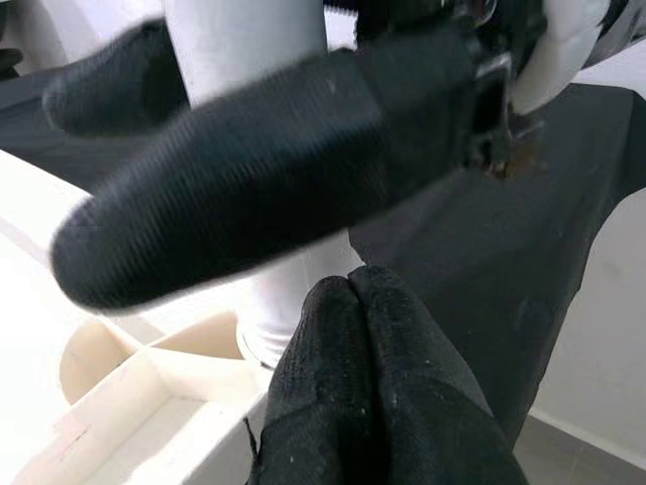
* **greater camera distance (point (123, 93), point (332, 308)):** point (123, 93)
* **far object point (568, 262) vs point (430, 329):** point (568, 262)
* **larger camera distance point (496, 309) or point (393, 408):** point (496, 309)
